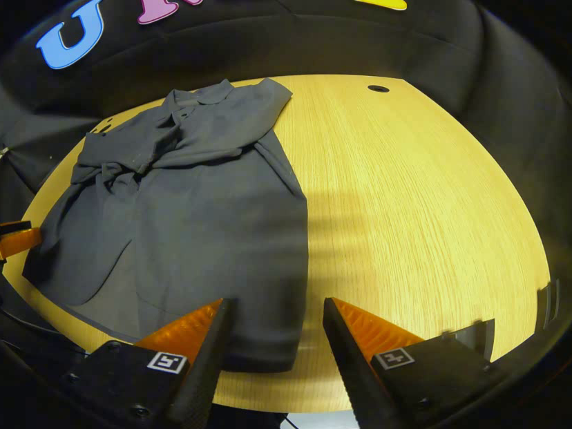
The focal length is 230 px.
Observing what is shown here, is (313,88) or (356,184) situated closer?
(356,184)

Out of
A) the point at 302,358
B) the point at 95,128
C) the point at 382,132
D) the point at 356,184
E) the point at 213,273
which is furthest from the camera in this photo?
the point at 95,128

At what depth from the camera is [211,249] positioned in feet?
0.66

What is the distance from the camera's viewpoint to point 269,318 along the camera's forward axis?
154mm

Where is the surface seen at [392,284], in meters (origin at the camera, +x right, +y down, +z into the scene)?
(0.091, 0.067, 0.164)

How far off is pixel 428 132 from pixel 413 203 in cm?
19.6

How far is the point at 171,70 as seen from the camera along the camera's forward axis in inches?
17.56

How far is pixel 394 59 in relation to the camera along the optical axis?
16.72 inches

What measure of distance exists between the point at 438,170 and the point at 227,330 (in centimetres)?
30.8

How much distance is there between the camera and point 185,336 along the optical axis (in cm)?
8.7

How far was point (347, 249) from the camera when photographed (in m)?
0.19

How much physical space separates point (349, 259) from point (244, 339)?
0.377 ft

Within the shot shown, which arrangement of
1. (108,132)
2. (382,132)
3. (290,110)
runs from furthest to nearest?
(108,132) > (290,110) > (382,132)

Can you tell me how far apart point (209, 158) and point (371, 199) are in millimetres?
213

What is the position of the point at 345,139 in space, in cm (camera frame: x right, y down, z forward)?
(8.8, -12.3, 29.8)

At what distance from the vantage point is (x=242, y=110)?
1.088ft

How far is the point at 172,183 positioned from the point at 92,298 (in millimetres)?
204

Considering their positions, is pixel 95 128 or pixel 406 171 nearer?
pixel 406 171

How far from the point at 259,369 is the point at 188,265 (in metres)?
0.12

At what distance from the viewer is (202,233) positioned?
214 mm

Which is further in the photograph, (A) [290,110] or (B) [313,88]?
(B) [313,88]

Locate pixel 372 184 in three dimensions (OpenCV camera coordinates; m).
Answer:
(0.099, -0.038, 0.238)

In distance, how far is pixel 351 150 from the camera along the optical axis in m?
0.28
